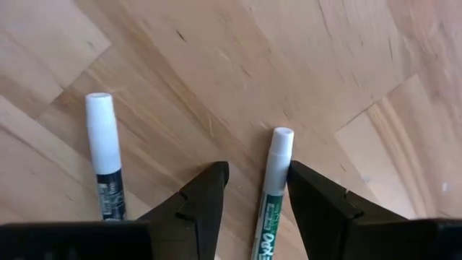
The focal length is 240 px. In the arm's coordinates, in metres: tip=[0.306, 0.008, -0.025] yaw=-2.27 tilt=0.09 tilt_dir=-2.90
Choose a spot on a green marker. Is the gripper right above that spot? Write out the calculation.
Green marker: pixel (273, 189)
Going straight down, the gripper lands at: (257, 170)
Offset right in the picture ≈ 0.004 m
Offset up in the picture ≈ 0.001 m
Picture right, in the arm's axes = (cos(yaw), sin(yaw)) = (cos(-2.27), sin(-2.27)) = (-0.644, -0.765)
Picture up, in the arm's axes = (-sin(yaw), cos(yaw)) = (0.765, -0.644)
Move = offset right × picture right + offset up × picture up = 0.004 × (-0.644, -0.765) + 0.001 × (0.765, -0.644) = (-0.002, -0.004) m
Goal = tip + move = (0.306, 0.008) + (-0.002, -0.004) = (0.304, 0.004) m
Distance to move = √((-0.002)² + (-0.004)²) = 0.004 m
Lined up (within 0.02 m)? 0.004 < 0.02, so yes
